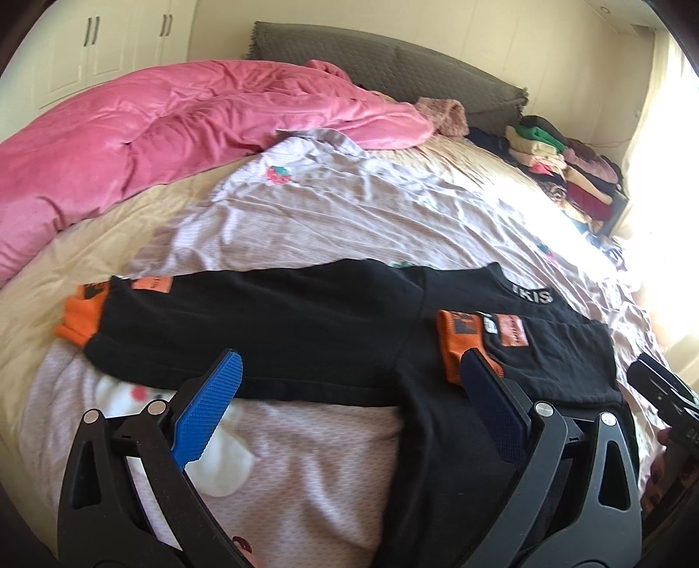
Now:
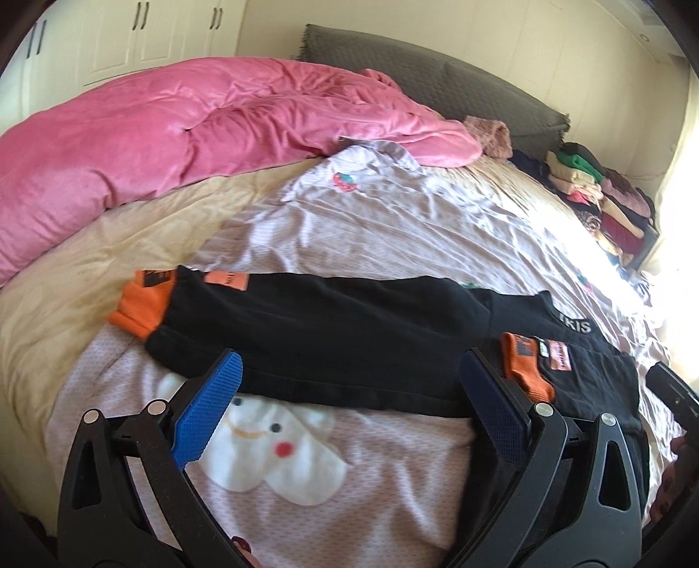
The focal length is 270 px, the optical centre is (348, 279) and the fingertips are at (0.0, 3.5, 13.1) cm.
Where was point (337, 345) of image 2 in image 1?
[246, 337]
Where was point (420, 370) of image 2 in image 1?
[334, 358]
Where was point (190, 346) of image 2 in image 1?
[117, 349]
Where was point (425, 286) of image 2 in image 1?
[343, 270]
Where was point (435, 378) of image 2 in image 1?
[352, 365]
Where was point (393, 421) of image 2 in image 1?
[305, 413]
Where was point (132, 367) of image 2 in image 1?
[77, 374]
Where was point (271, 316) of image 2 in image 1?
[187, 314]
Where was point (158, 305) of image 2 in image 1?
[93, 314]
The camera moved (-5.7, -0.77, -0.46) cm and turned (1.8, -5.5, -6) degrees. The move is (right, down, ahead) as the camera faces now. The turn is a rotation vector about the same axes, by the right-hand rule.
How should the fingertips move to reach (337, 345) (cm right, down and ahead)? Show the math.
Same point in image 1: (246, 337)
Lens distortion: too large to triangulate
Estimated depth ~ 20.9 cm
Right of the camera = (x - centre x) * depth / focal length = (337 - 348) * 20.9 / 270 = -0.9 cm
Down from the camera = (y - centre y) * depth / focal length = (345 - 279) * 20.9 / 270 = 5.1 cm
From the fingertips = (right, down, depth) - fingertips = (-0.9, 5.1, 20.9) - (0.0, 3.5, 13.1) = (-0.9, 1.6, 7.8) cm
If I closed now, would that point be between the fingertips? no
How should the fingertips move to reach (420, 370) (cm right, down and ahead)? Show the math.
Same point in image 1: (334, 358)
Lens distortion: too large to triangulate
Estimated depth ~ 20.5 cm
Right of the camera ~ 5.8 cm
Down from the camera ~ 7.4 cm
From the fingertips = (right, down, depth) - fingertips = (5.8, 7.4, 20.5) - (0.0, 3.5, 13.1) = (5.8, 3.9, 7.4) cm
If I closed now, would that point be between the fingertips? no
